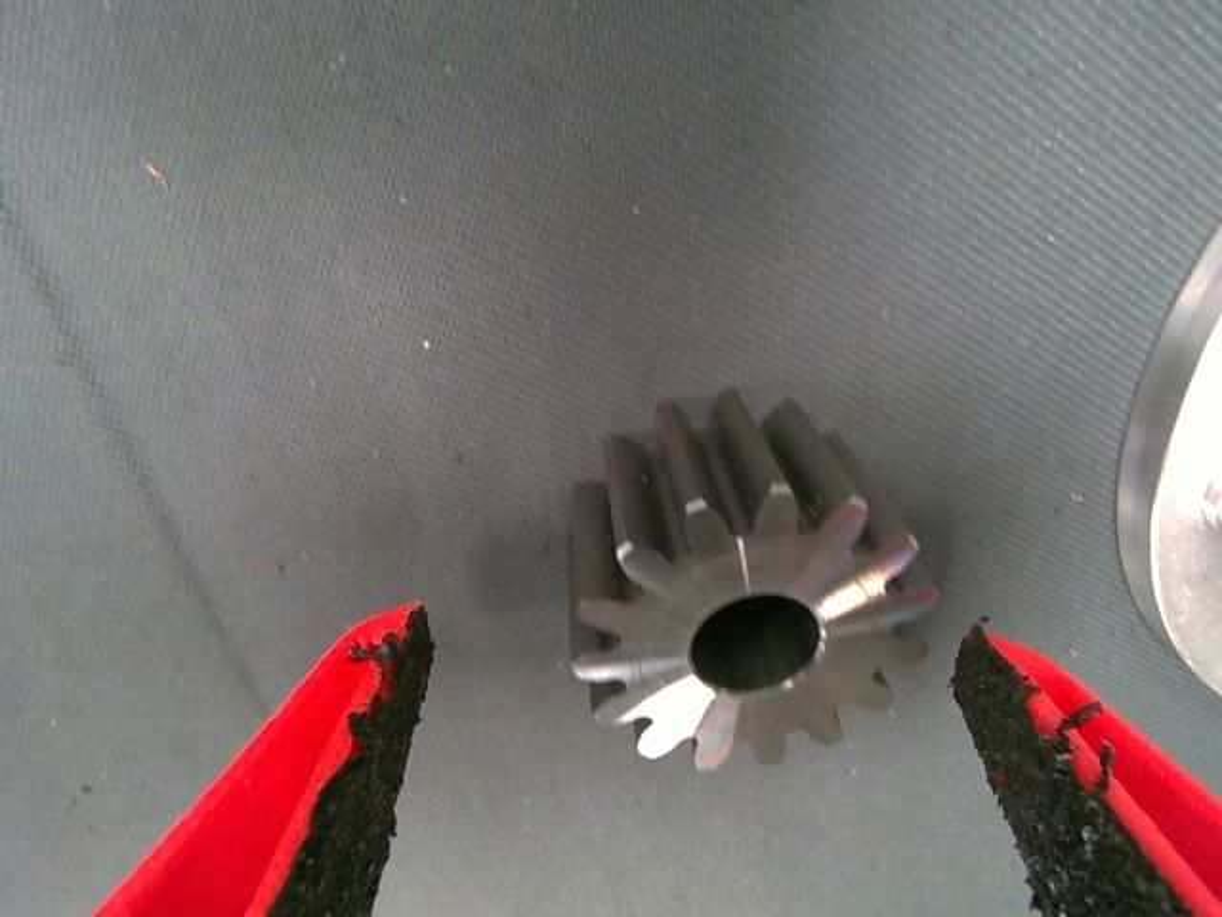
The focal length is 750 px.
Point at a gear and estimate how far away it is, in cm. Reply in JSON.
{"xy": [749, 591], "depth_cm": 8.3}
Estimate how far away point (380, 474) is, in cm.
10.1
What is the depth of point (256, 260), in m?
0.085
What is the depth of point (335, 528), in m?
0.104
